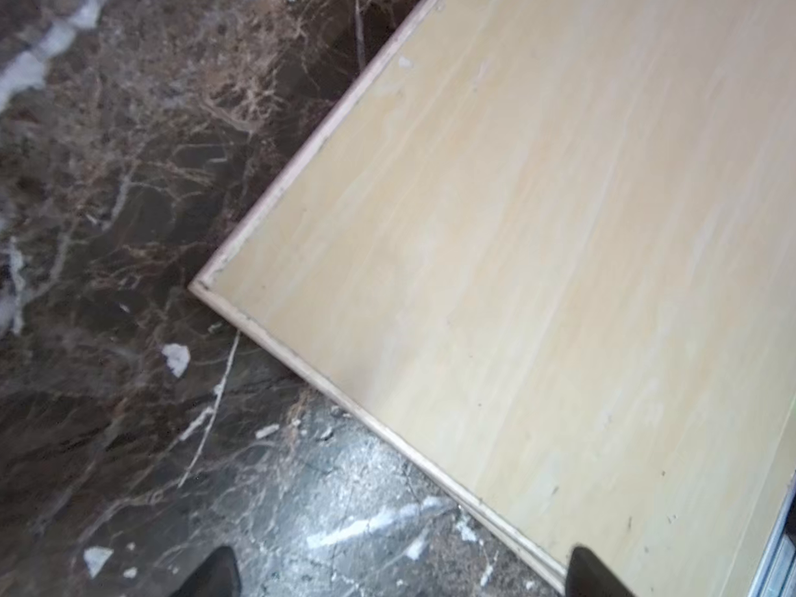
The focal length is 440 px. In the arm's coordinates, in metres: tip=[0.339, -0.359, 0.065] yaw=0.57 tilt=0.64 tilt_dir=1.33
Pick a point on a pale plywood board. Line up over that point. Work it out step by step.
Pale plywood board: pixel (555, 253)
Spot straight below the gripper: (322, 479)
Gap right in the picture ≈ 0.095 m
Gap up in the picture ≈ 0.073 m
Picture right, in the arm's axes = (cos(yaw), sin(yaw)) = (cos(0.57), sin(0.57)) = (0.842, 0.540)
Picture up, in the arm's axes = (-sin(yaw), cos(yaw)) = (-0.540, 0.842)
Move = gap right · picture right + gap up · picture up = 0.095 · (0.842, 0.540) + 0.073 · (-0.540, 0.842) = (0.041, 0.113) m
Goal = tip + move = (0.339, -0.359) + (0.041, 0.113) = (0.380, -0.246) m
Distance to move = √(0.041² + 0.113²) = 0.120 m
Lined up to begin with (within 0.02 m)? 0.120 ≥ 0.02, so no
